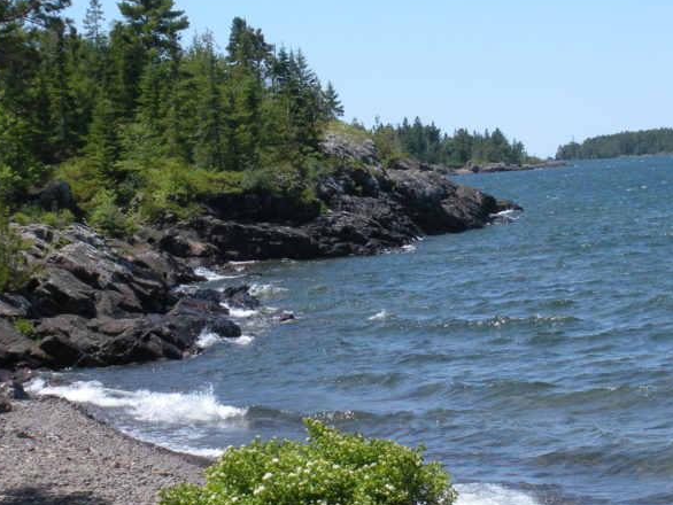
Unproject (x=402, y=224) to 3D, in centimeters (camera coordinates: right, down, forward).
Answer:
(515, -216, 7793)

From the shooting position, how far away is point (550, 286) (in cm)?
4755

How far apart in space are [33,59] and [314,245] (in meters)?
28.4

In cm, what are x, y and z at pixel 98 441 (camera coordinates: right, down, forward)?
(-491, 389, 2015)

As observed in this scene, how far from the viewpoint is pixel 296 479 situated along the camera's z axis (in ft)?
31.5

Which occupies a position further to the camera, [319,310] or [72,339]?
[319,310]

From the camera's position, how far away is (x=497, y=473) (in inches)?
756

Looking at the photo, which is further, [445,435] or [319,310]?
[319,310]

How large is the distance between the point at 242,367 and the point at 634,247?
1492 inches

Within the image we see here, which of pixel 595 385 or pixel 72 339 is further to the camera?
pixel 72 339

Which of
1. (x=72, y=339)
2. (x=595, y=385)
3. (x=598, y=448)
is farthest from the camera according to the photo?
(x=72, y=339)

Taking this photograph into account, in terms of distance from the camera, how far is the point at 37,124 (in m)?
63.9

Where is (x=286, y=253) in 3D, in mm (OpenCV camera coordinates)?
(-3319, 58, 65963)

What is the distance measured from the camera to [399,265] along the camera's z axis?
60.4m

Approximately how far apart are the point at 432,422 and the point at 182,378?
9.29m

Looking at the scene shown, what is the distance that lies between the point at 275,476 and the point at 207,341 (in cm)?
2591

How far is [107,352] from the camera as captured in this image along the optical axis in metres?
31.5

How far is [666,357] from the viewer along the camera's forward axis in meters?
29.1

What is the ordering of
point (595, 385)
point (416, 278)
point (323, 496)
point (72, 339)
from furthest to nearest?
1. point (416, 278)
2. point (72, 339)
3. point (595, 385)
4. point (323, 496)

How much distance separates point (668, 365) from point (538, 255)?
3484cm

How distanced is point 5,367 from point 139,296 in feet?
38.1

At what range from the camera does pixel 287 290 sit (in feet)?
164

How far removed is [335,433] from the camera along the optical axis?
36.8 feet
